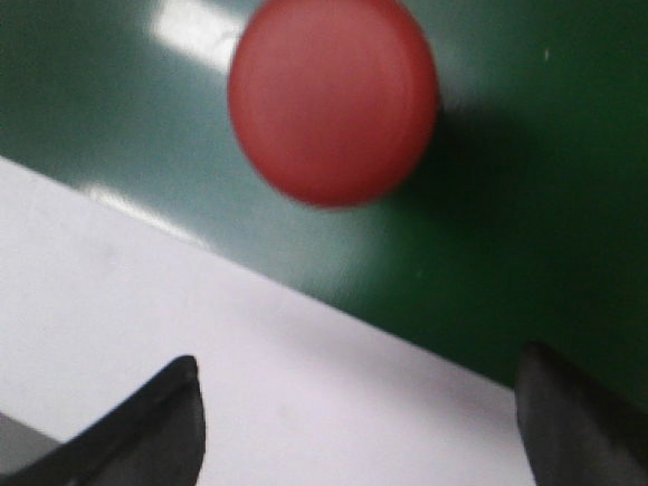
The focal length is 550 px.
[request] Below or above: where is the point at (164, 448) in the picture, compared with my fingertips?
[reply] In the picture, the point at (164, 448) is below the fingertips.
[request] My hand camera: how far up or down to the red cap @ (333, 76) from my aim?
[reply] 6.5 centimeters up in the wrist view.
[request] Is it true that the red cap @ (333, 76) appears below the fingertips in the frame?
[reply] No.
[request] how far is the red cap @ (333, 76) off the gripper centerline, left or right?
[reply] Approximately 0.6 centimeters to the left.
